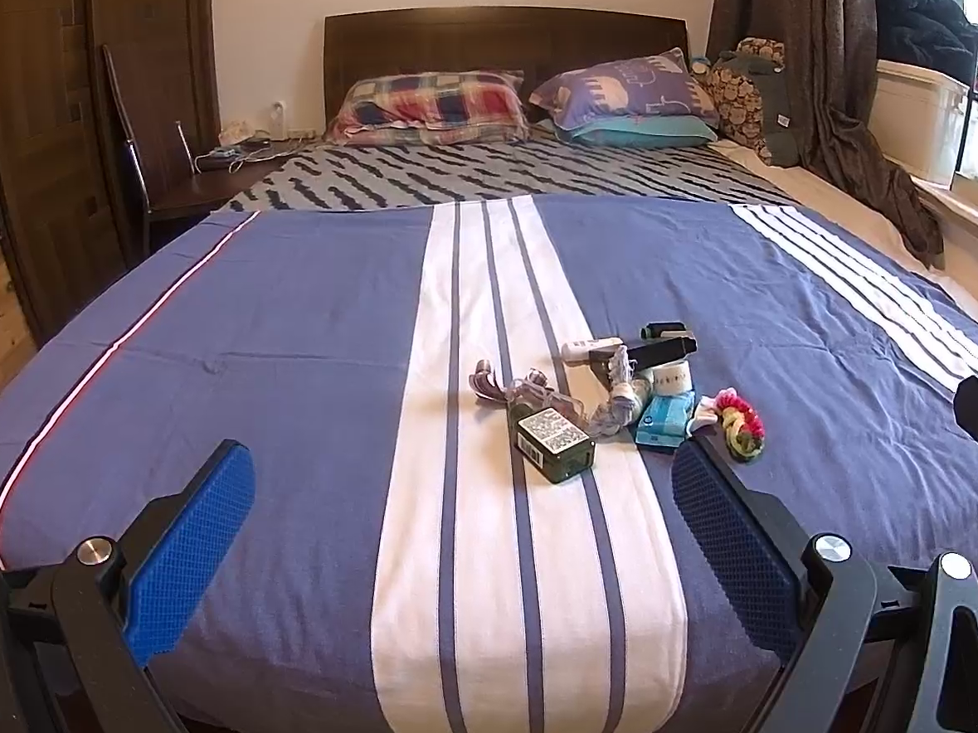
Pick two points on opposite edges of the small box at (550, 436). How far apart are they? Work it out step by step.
Physical size ≈ 4.3 cm
Edge pixels: (528, 459), (567, 420)
Size in the image = sqrt((567 - 528)^2 + (459 - 420)^2) = 55 px
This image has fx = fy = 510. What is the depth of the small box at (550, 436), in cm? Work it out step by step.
Distance = focal length * physical size / size in the image = 510 * 4.3 / 55 = 39.9 cm
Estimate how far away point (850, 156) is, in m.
1.121
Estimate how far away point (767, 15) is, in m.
1.476
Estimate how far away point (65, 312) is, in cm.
117.5
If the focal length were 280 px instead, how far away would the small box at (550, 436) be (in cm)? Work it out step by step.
Distance = focal length * physical size / size in the image = 280 * 4.3 / 55 = 21.9 cm
